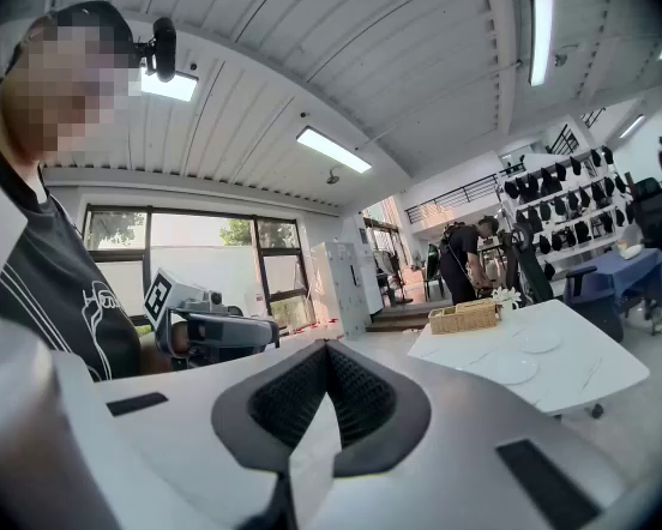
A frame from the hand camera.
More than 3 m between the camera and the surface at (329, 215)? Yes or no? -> yes
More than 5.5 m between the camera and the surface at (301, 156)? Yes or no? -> no
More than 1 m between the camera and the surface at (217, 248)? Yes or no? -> yes
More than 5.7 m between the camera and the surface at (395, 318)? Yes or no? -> no
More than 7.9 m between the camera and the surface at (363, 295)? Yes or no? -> no
